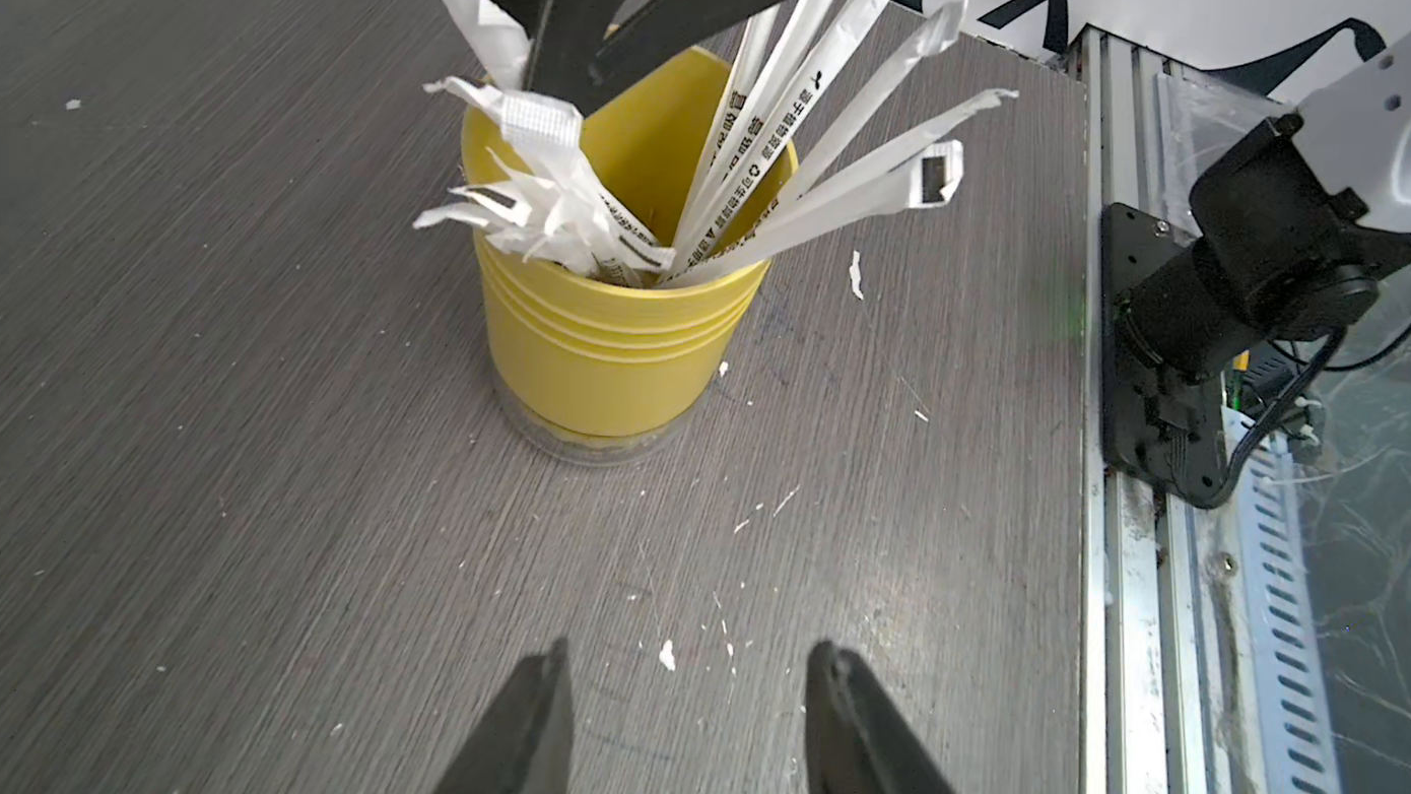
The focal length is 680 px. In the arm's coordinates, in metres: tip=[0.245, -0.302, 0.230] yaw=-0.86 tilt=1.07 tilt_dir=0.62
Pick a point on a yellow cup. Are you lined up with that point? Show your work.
Yellow cup: pixel (608, 358)
Where the gripper would land, going straight down: (589, 762)
Gap right in the picture ≈ -0.008 m (as if seen from straight overhead; perspective puts the point's pixel right of the landing spot)
Gap up in the picture ≈ 0.106 m
Picture right, in the arm's axes = (cos(yaw), sin(yaw)) = (cos(-0.86), sin(-0.86)) = (0.652, -0.758)
Picture up, in the arm's axes = (-sin(yaw), cos(yaw)) = (0.758, 0.652)
Move = gap right · picture right + gap up · picture up = -0.008 · (0.652, -0.758) + 0.106 · (0.758, 0.652) = (0.075, 0.075) m
Target = tip + move = (0.245, -0.302) + (0.075, 0.075) = (0.320, -0.227) m
Distance to move = √(0.075² + 0.075²) = 0.106 m
Lined up (within 0.02 m)? 0.106 ≥ 0.02, so no
